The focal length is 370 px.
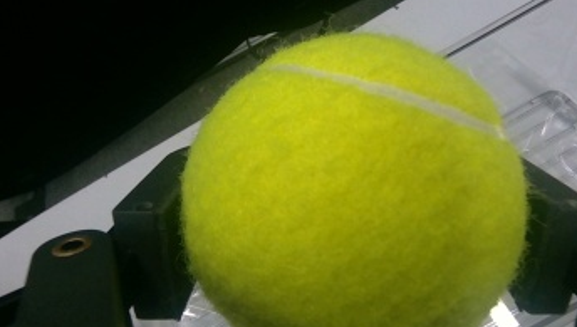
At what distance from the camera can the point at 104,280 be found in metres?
0.064

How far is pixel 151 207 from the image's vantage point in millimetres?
75

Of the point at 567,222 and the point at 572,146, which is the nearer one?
the point at 567,222

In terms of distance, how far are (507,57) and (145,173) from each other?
25.9cm

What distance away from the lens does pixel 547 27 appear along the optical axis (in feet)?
0.623

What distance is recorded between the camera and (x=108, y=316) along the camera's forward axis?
0.185ft

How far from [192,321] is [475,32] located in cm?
25.6

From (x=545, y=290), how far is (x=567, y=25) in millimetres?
171

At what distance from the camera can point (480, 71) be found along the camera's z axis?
22.5 centimetres

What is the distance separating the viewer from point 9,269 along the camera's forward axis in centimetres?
26.6

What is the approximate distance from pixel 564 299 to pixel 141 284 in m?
0.090

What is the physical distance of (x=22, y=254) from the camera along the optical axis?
0.268m

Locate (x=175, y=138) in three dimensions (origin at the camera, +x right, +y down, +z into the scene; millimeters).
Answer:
(-85, -19, 281)

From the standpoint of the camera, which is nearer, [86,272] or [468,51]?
[86,272]

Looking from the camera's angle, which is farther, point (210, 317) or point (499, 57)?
point (499, 57)

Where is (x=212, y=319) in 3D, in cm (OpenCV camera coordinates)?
(-4.1, 8.5, 19.8)

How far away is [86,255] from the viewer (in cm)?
7.0

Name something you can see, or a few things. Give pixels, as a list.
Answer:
- yellow tennis ball [358, 181]
